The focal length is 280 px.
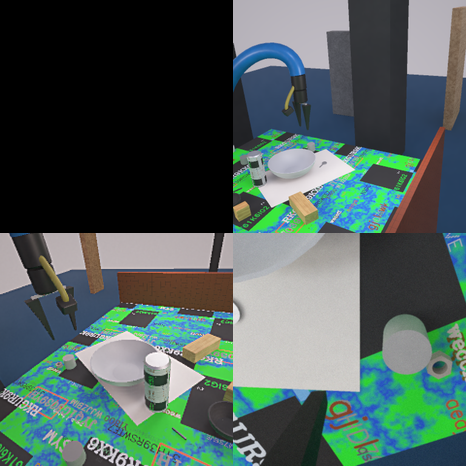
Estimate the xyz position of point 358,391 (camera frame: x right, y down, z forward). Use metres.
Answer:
(0.008, 0.038, 0.255)

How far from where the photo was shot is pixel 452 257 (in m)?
0.197

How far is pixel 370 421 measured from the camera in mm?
270

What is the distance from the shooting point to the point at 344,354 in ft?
0.791

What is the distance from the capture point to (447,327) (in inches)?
8.65

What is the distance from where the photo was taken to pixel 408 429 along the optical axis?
0.269 metres

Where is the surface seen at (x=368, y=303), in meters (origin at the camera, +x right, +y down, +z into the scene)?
(0.015, -0.036, 0.220)

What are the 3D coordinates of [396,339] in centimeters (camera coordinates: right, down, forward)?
(3.3, -0.7, 19.4)

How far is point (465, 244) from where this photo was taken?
192 millimetres

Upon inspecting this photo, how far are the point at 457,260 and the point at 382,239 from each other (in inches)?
2.23

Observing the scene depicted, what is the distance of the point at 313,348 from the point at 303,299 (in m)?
0.042

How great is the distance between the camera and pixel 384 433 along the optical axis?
0.899 feet

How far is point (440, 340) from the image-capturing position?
0.739 feet

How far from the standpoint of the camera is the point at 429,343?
191 mm
